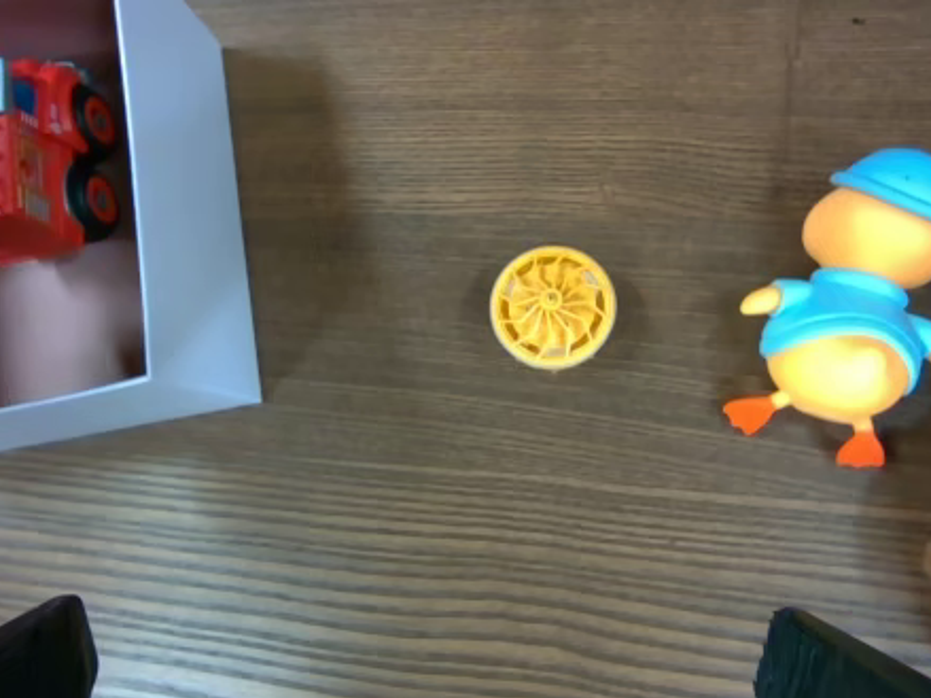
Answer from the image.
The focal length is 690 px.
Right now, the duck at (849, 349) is 211 mm from the gripper tips.
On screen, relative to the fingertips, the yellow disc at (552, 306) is higher.
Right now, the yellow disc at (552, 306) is 206 mm from the gripper tips.
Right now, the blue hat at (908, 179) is 247 mm from the gripper tips.
